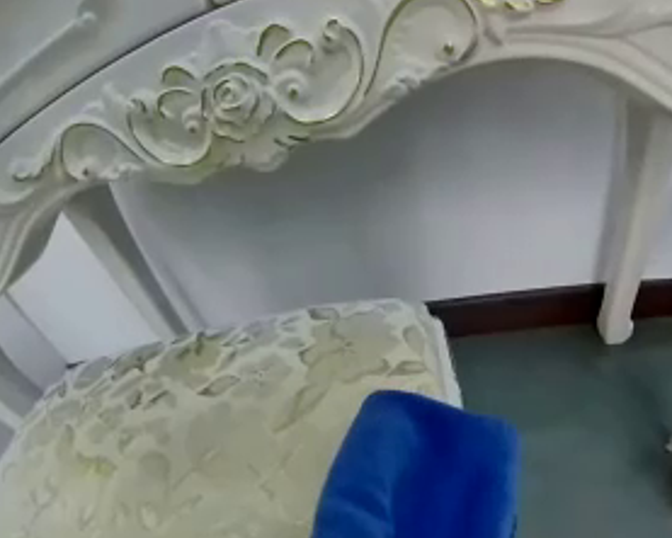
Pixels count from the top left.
The point at (x=595, y=442) and the cushioned seat @ (x=209, y=456): which of them is farther from the lens?
A: the cushioned seat @ (x=209, y=456) B: the point at (x=595, y=442)
B
between the point at (x=304, y=61) and the point at (x=420, y=115) which is further from camera
A: the point at (x=420, y=115) B: the point at (x=304, y=61)
A
The point at (x=224, y=408) and the point at (x=122, y=255): which of them is farther from the lens?
A: the point at (x=122, y=255) B: the point at (x=224, y=408)
A
camera to the point at (x=299, y=190) distance pls
A: 67.6 cm B: 128.6 cm
A
